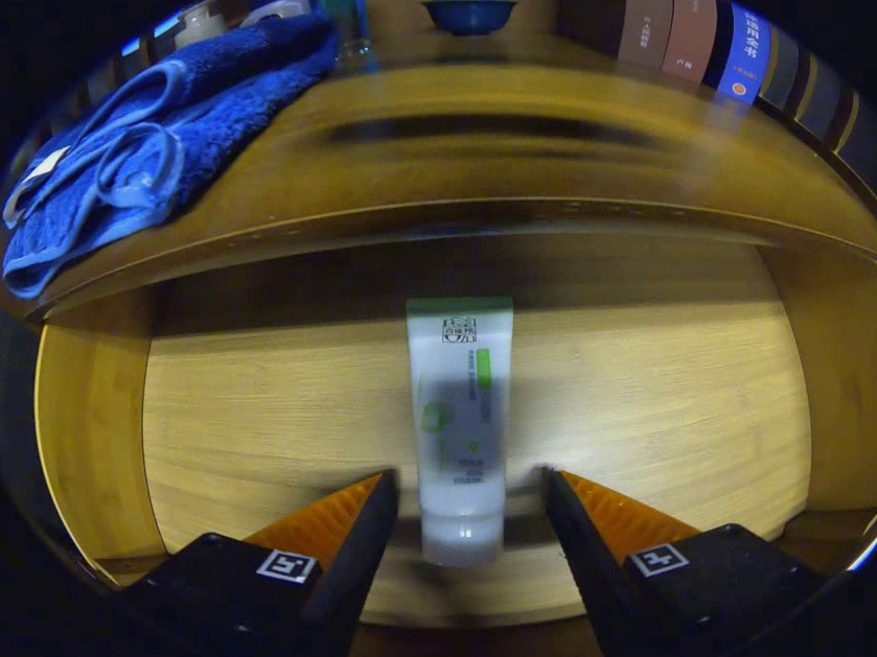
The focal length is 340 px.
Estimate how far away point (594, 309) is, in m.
0.185
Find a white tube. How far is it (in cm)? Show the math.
Pixel: (459, 329)
Edges: (416, 433), (505, 431)
Apparent size = √((505 - 416)² + (433 - 431)²) = 89 px
Physical size ≈ 4.0 cm
Distance from the camera = focal length × physical size / apparent size = 340 × 4.0 / 89 = 15.3 cm
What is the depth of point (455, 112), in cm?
7.4
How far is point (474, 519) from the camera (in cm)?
13.1
